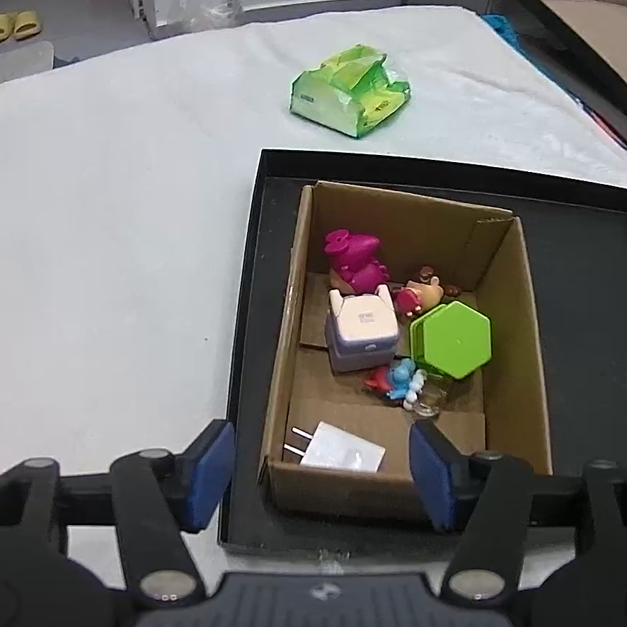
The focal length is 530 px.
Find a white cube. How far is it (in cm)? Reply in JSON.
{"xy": [361, 329], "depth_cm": 34.2}
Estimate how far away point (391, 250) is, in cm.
39.2
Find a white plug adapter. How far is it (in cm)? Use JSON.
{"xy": [339, 448], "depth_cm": 31.8}
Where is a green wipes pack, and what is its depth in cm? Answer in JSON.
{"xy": [350, 88], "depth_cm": 56.2}
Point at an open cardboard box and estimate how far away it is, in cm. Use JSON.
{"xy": [530, 329], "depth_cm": 30.6}
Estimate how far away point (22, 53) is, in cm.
143.5
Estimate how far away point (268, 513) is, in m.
0.323
